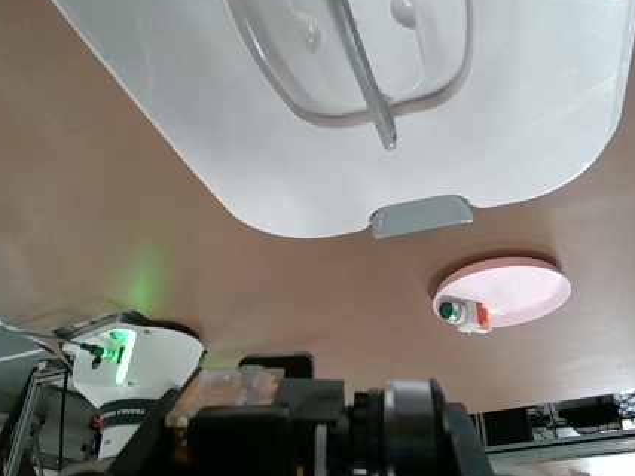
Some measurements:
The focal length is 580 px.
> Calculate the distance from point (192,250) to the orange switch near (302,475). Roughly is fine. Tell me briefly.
About 58 centimeters.
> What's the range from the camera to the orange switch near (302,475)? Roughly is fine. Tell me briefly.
Looks like 13 centimeters.
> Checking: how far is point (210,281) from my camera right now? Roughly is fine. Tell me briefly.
Maybe 76 centimeters.
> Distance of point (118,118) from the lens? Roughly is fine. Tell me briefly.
Maybe 51 centimeters.
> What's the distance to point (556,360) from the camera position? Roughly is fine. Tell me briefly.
Close to 100 centimeters.
